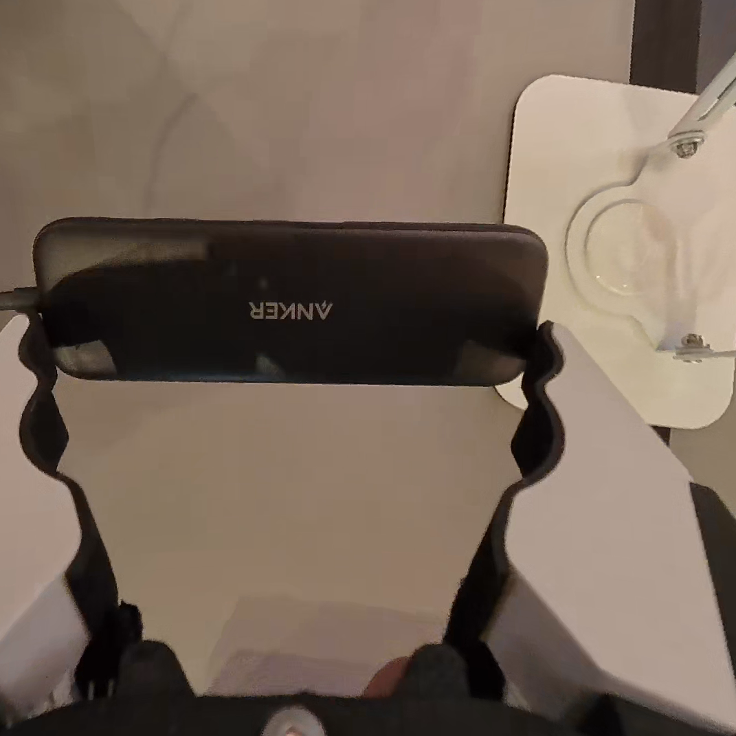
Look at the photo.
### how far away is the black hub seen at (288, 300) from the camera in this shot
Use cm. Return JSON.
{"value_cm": 12.9}

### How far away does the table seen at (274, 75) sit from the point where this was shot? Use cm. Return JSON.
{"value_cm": 36.0}

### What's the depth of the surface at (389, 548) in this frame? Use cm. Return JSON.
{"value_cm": 36.8}

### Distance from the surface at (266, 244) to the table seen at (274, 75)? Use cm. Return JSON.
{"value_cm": 29.1}

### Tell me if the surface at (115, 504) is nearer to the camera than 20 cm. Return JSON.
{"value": false}

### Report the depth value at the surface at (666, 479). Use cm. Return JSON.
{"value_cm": 9.1}

